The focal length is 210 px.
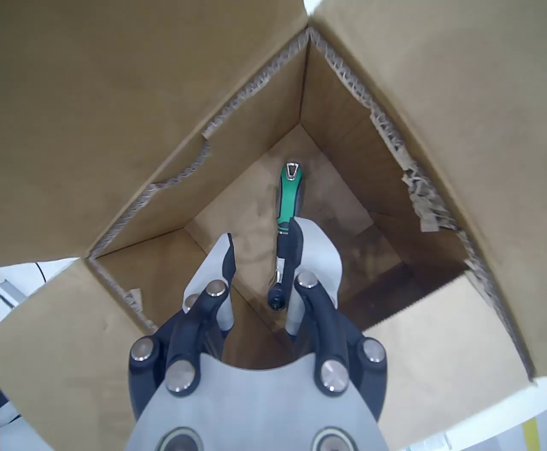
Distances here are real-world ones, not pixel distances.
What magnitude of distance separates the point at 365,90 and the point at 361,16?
3.6 centimetres

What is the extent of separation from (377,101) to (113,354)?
0.262m

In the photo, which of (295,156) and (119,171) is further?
(295,156)

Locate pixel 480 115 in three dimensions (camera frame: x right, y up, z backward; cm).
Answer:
(11.0, 5.8, -9.6)

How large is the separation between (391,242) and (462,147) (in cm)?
18.4

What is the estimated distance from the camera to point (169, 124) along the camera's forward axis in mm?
113

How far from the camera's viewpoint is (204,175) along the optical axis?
0.192m

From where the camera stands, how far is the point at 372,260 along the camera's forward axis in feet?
0.946

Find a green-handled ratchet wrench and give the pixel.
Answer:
(290, 200)

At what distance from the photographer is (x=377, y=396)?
0.197 feet

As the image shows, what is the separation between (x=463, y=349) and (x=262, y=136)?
24.9 centimetres

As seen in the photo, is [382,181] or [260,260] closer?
[382,181]

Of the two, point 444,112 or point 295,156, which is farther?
point 295,156

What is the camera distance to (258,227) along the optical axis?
0.299m

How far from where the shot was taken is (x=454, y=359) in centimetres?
14.6

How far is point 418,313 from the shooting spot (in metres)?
0.145

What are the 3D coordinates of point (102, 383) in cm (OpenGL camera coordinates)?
(-13.5, -12.6, -15.3)

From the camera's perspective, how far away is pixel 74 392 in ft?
0.480
